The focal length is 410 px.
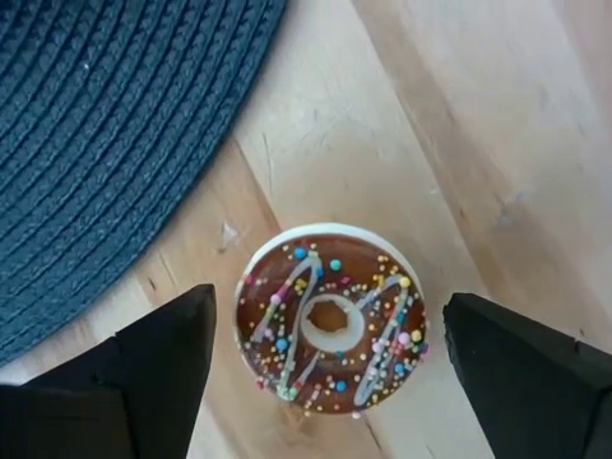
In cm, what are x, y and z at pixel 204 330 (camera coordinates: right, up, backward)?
(-2.3, -2.3, -9.3)

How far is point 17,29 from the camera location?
0.11 m

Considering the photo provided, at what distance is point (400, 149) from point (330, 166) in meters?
0.02

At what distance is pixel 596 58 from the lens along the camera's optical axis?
0.11 metres

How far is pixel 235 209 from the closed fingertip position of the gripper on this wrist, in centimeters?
3.8

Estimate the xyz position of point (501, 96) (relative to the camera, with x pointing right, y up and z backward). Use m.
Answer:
(0.051, 0.035, -0.109)

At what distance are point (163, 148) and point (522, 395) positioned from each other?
0.10 m

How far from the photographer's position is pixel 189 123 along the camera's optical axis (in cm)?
11.0

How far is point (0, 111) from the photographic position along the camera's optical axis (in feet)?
0.36

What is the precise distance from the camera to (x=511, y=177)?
111 millimetres

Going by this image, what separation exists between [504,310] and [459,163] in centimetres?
4.0

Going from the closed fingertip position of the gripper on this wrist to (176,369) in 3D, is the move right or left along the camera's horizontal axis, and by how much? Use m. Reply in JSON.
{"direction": "left", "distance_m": 0.032}

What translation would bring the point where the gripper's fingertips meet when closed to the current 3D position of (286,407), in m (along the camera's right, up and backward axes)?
(-0.013, -0.031, -0.008)

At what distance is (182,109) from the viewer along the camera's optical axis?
11.0 centimetres

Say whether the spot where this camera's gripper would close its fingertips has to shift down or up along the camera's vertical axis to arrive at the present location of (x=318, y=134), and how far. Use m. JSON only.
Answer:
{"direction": "up", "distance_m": 0.046}

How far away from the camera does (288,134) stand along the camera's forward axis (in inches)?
4.39

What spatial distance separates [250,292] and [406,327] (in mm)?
37

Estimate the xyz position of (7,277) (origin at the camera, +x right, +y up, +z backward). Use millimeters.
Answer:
(-85, -14, -114)

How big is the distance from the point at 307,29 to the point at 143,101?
48 mm

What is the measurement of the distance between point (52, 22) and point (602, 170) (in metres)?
0.15

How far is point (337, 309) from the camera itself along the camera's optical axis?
10.5 centimetres

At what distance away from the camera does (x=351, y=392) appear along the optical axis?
9.8 cm
